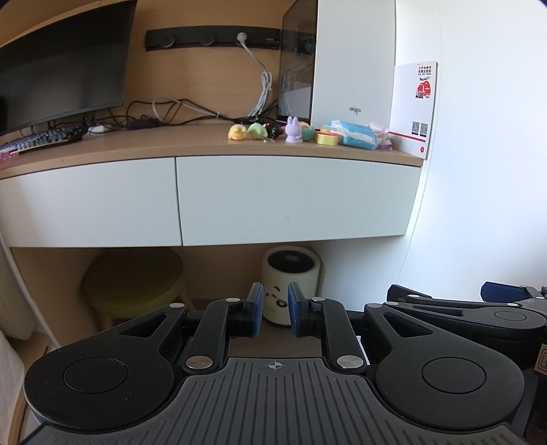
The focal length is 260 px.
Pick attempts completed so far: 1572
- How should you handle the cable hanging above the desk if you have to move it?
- Gently, without tugging on it
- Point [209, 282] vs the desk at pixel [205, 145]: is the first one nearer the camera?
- no
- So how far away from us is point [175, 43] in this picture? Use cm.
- 66.2 cm
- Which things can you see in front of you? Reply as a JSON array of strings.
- ["desk", "monitor", "keyboard", "cables", "small colourful objects", "blue and white packet", "round stool", "white bin", "white panel with red markings", "black gripper"]
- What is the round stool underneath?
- The desk
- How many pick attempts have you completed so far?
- 1572 pick attempts
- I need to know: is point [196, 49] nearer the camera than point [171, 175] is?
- no
